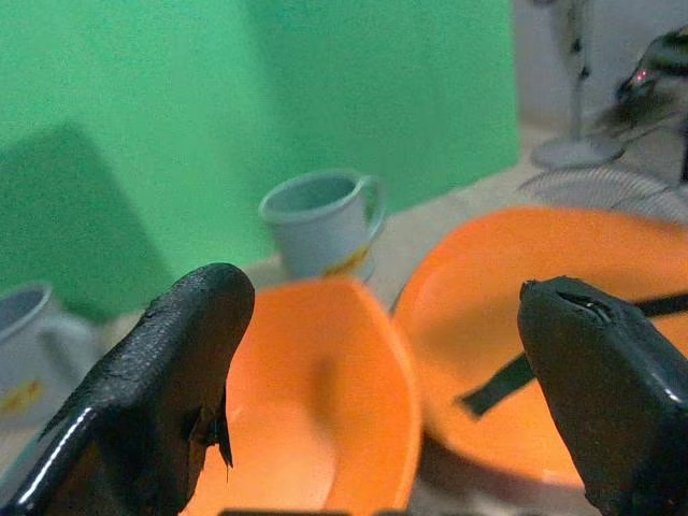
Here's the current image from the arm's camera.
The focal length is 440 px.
The depth of the point at (324, 419) is 24.2 cm.
The depth of the point at (429, 302) is 32.3 cm.
The depth of the point at (47, 85) is 33.1 cm.
The depth of the point at (478, 489) is 21.5 cm.
The depth of the point at (347, 180) is 36.1 cm.
The depth of the point at (496, 67) is 41.6 cm.
Along the camera's viewing axis, the point at (313, 183) is 37.8 cm out.
Between the point at (324, 419) and the point at (496, 67), the distance is 35.8 cm.
